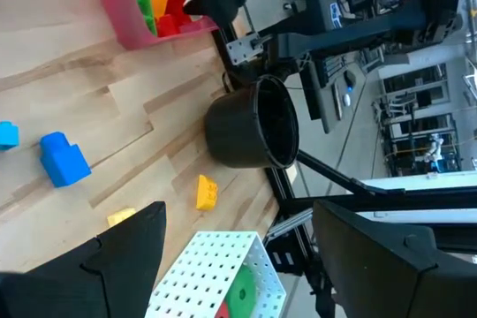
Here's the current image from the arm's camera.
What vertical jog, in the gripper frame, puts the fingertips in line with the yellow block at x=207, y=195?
down by 17.8 cm
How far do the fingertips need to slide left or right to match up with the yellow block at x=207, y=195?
left by 2.8 cm
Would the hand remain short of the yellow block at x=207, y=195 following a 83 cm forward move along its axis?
no
